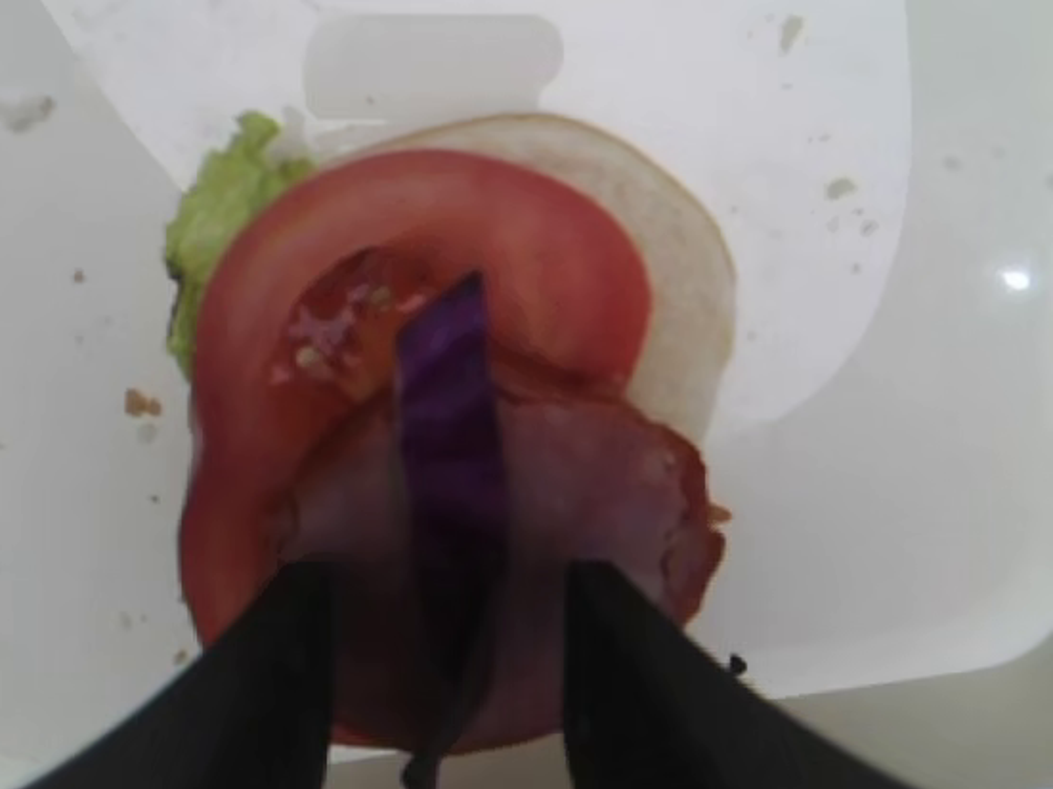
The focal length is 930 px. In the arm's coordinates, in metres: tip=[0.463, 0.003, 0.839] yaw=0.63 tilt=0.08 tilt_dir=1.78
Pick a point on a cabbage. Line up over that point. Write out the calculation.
Cabbage: pixel (446, 480)
Going straight down, the gripper lands at: (449, 608)
Gap right in the image ≈ 0.000 m
Gap up in the image ≈ 0.019 m
Image right, in the arm's axes = (cos(yaw), sin(yaw)) = (cos(0.63), sin(0.63)) = (0.808, 0.589)
Image up, in the arm's axes = (-sin(yaw), cos(yaw)) = (-0.589, 0.808)
Move = gap right · image right + gap up · image up = 0.000 · (0.808, 0.589) + 0.019 · (-0.589, 0.808) = (-0.011, 0.015) m
Goal = tip + move = (0.463, 0.003) + (-0.011, 0.015) = (0.452, 0.018) m
Length of the move = √((-0.011)² + 0.015²) = 0.019 m
Lined up already (within 0.02 m)? 0.019 < 0.02, so yes
